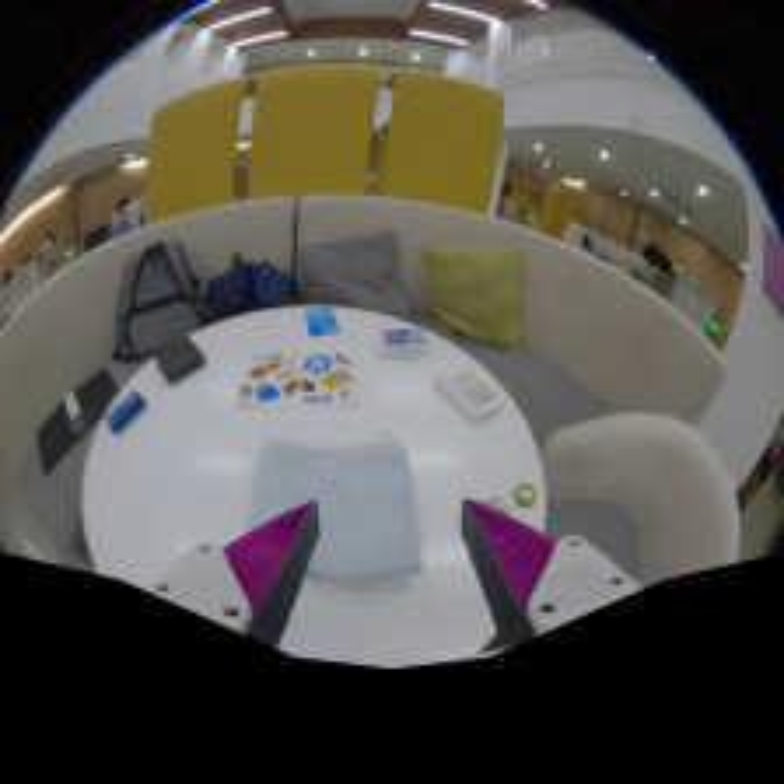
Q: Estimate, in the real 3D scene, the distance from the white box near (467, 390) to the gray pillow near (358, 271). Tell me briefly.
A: 81.2 cm or so.
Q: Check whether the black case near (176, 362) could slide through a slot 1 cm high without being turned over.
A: No.
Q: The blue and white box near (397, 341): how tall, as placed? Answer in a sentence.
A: Its top is 4.0 cm up.
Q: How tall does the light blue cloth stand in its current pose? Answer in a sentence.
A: It's 1.5 cm tall.
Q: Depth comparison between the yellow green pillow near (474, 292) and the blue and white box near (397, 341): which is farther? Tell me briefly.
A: the yellow green pillow
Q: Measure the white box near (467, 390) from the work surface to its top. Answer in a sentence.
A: Its top is 2.5 cm up.
